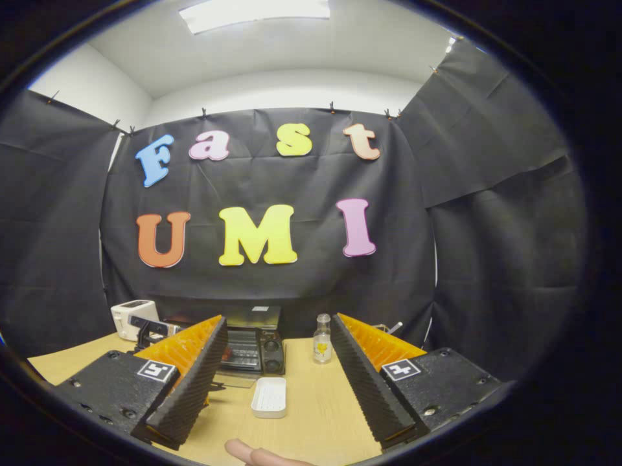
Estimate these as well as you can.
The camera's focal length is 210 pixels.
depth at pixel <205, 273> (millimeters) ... 854
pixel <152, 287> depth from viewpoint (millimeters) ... 779
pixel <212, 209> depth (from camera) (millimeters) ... 915
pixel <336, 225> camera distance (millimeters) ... 961
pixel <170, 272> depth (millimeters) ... 815
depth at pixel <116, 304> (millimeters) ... 717
